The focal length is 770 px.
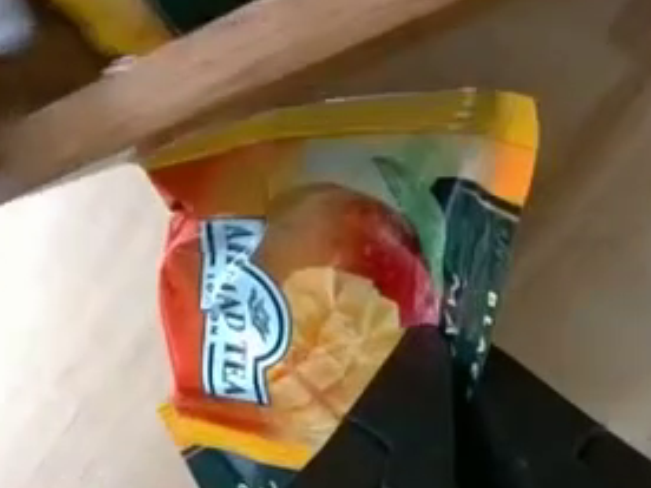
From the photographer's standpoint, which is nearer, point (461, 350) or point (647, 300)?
point (461, 350)

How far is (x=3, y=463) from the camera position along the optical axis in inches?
7.49

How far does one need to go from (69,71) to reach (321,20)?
0.039m

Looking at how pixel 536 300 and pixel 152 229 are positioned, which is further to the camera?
pixel 152 229

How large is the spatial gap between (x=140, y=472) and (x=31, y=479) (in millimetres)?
33

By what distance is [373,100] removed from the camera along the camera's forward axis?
0.107 m

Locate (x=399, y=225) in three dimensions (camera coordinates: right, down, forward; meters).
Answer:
(0.010, -0.003, 0.105)

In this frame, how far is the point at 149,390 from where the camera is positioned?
16.5 cm

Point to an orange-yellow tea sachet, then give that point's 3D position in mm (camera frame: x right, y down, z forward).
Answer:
(312, 281), at (-2, 5, 111)

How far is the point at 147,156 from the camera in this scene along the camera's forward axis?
11.7 cm

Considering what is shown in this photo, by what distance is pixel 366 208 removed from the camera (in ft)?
0.349

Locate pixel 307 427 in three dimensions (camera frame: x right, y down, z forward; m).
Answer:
(-0.002, 0.027, 0.116)

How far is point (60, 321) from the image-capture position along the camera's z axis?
169 mm

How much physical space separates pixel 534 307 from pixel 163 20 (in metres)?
0.074

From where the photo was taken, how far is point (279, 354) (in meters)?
0.115

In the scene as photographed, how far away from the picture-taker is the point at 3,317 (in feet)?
0.573

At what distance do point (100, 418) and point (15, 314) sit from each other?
2.9 centimetres

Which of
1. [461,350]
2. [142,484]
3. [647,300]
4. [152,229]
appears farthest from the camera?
[142,484]
